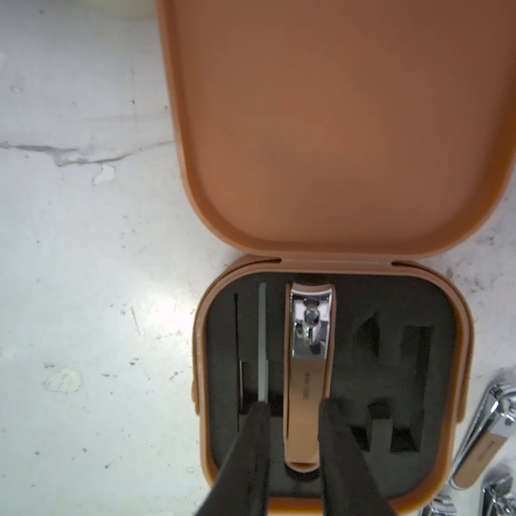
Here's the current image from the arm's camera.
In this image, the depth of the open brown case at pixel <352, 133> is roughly 9.6 cm.
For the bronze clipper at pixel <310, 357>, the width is 1.7 cm.
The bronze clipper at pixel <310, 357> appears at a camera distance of 11.2 cm.
